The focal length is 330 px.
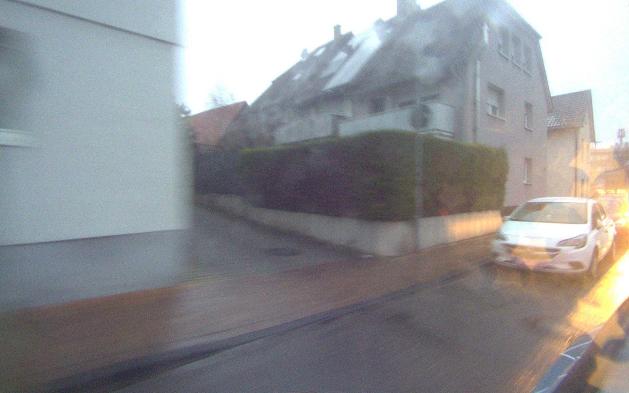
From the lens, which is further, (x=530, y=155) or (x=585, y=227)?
(x=530, y=155)

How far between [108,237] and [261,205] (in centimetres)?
734

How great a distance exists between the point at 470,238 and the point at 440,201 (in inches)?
91.8

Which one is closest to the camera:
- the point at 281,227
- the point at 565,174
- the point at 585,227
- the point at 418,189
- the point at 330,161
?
the point at 585,227

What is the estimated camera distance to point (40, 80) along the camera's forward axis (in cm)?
379

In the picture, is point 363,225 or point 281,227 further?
point 281,227

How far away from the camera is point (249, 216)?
40.2ft

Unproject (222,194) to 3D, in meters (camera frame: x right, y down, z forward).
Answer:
(-3.83, 0.05, 14.24)

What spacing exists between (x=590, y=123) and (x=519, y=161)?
14.6 metres

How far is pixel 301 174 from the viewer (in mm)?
9547

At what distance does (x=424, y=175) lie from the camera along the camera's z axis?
7784 millimetres

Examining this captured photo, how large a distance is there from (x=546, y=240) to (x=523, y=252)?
51 centimetres

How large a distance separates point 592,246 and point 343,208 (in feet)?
16.1

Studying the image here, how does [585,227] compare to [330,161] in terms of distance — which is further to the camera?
[330,161]

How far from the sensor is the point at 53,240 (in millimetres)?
3935

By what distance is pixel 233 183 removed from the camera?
516 inches

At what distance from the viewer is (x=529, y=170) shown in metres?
17.2

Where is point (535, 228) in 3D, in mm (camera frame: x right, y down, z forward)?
(4384, 672, 6335)

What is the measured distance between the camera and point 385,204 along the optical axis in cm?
737

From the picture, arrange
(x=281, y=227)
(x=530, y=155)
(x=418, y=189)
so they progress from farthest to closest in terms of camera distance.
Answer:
(x=530, y=155) → (x=281, y=227) → (x=418, y=189)

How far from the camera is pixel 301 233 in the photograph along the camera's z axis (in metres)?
9.58

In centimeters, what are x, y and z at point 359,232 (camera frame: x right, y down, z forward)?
(121, 95, 803)

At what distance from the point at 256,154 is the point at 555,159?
21.9 metres
